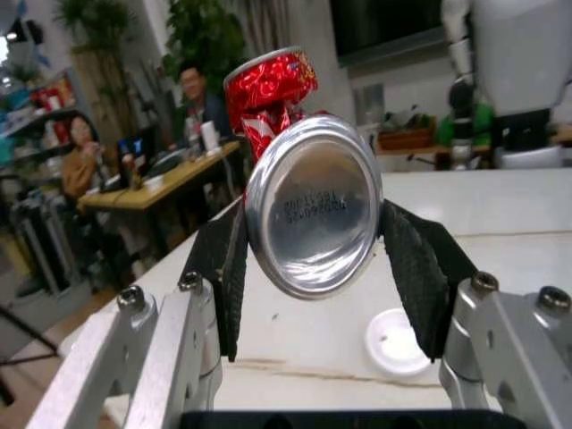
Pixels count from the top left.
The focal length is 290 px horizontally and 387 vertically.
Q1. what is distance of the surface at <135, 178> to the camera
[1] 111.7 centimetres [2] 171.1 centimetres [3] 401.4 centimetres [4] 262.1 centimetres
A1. [2] 171.1 centimetres

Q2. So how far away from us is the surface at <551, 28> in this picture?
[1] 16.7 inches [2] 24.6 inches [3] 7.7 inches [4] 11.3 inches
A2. [2] 24.6 inches

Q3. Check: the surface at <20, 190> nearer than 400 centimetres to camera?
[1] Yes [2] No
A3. [1] Yes

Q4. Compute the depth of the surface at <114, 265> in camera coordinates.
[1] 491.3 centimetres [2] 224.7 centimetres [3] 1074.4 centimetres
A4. [2] 224.7 centimetres

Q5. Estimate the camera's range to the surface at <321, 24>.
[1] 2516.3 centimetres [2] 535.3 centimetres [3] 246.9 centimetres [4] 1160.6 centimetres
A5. [3] 246.9 centimetres

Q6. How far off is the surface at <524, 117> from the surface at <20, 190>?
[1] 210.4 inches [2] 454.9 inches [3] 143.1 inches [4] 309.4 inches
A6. [3] 143.1 inches

